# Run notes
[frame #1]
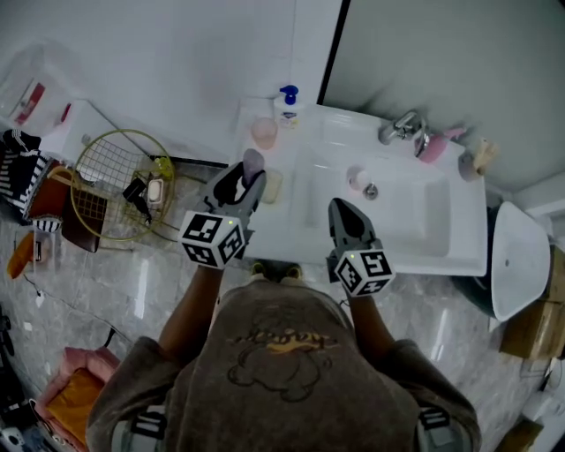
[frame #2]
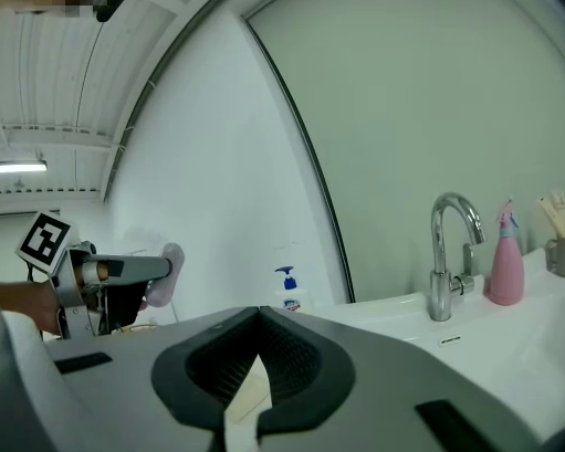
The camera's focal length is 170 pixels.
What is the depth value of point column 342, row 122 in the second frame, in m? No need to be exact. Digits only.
0.55
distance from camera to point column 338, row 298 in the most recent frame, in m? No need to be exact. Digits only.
0.50
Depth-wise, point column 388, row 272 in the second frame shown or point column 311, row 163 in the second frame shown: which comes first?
point column 388, row 272 in the second frame shown
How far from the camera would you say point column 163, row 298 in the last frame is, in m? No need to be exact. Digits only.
0.18
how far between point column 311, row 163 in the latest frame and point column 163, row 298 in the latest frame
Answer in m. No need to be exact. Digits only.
0.61
